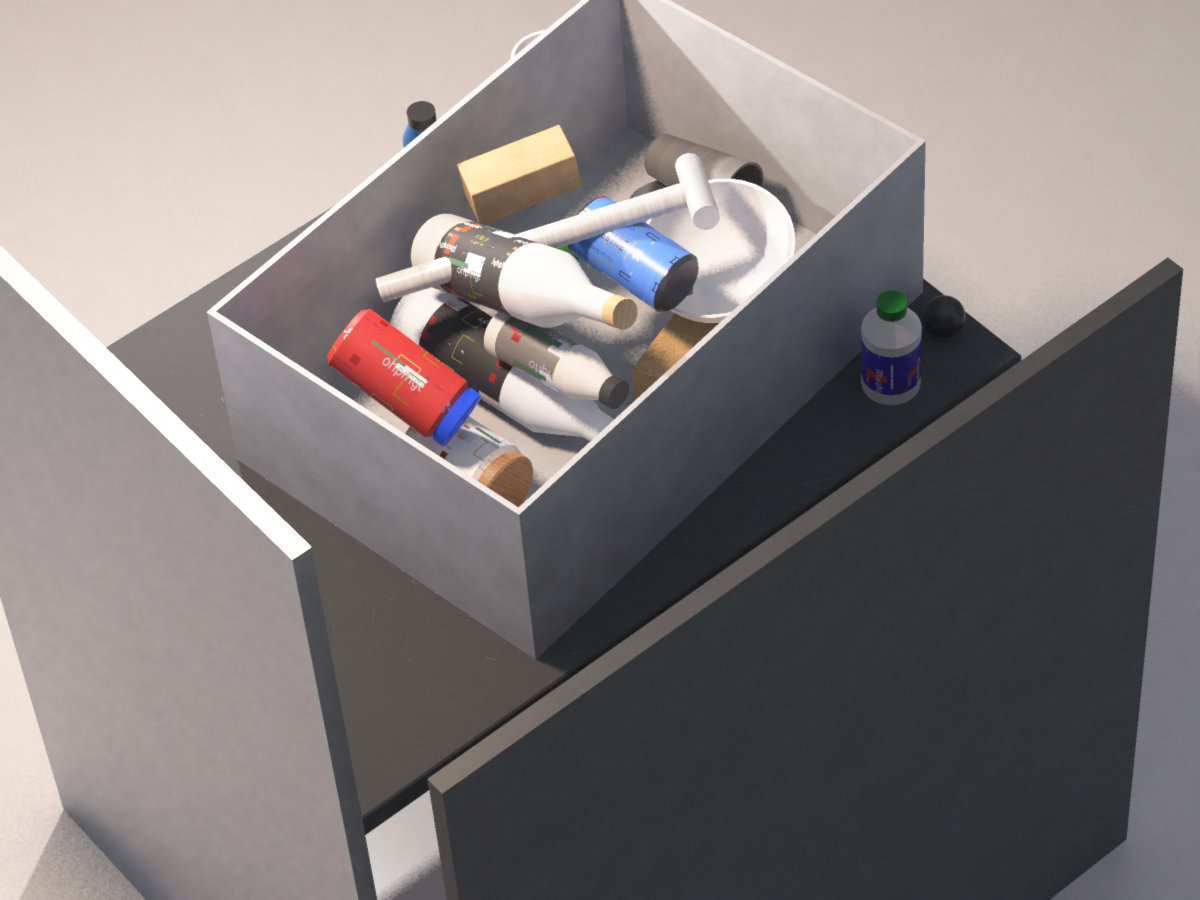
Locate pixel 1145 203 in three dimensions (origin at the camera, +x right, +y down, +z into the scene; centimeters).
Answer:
(70.8, -32.0, 470.6)

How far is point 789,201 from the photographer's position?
3771 mm

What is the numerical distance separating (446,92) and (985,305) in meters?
0.818

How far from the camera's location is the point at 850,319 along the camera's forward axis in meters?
3.617

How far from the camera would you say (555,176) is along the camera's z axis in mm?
3597

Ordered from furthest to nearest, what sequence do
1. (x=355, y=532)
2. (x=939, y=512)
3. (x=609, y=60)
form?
(x=609, y=60), (x=355, y=532), (x=939, y=512)

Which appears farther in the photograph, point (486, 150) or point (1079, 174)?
point (1079, 174)

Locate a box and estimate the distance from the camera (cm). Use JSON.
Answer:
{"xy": [520, 175], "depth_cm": 357.9}

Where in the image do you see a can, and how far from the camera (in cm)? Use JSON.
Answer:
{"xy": [640, 261], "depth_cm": 353.6}

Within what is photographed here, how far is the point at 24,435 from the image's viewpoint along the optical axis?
11.335ft

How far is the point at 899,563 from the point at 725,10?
1807 mm

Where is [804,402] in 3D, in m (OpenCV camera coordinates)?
(0.205, -0.048, 3.628)

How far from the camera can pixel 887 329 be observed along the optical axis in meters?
3.555

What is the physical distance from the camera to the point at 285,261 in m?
3.509

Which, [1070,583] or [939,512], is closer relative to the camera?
[939,512]

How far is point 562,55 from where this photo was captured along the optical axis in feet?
12.200

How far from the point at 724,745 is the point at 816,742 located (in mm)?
150

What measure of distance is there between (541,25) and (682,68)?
4.127 ft

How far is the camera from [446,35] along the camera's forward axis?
498.2 cm
